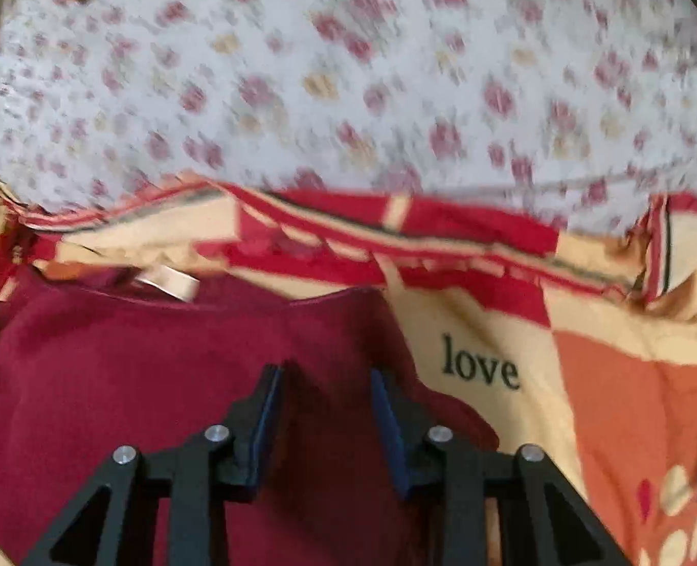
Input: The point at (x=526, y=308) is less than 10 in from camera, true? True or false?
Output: true
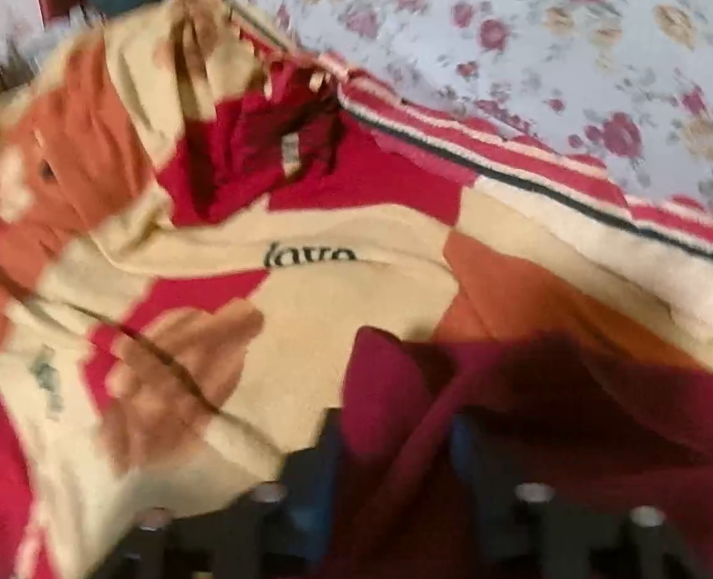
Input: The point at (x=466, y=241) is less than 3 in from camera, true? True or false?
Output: false
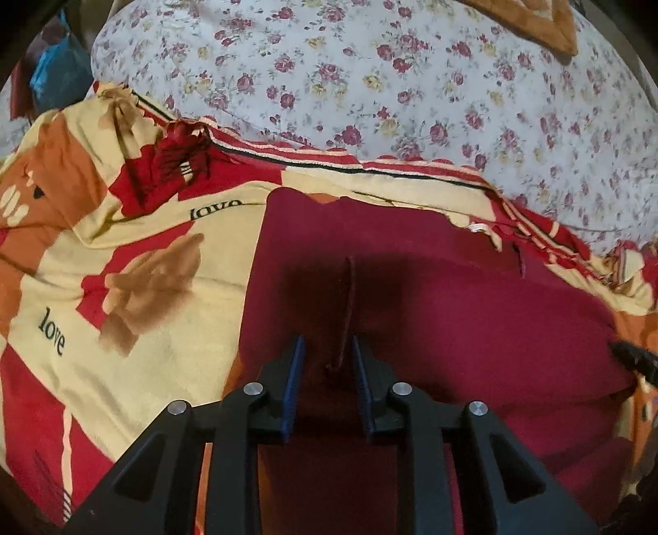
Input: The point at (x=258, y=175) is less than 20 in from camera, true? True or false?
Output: true
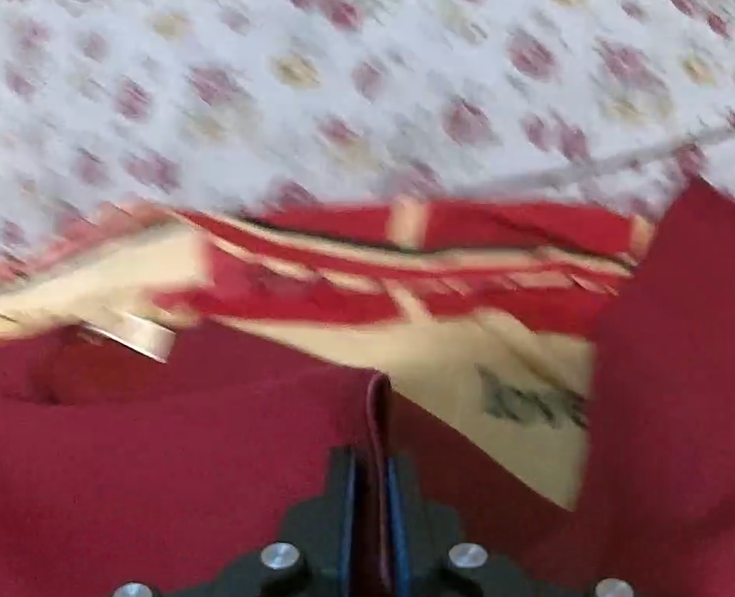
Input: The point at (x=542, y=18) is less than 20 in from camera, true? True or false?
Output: true
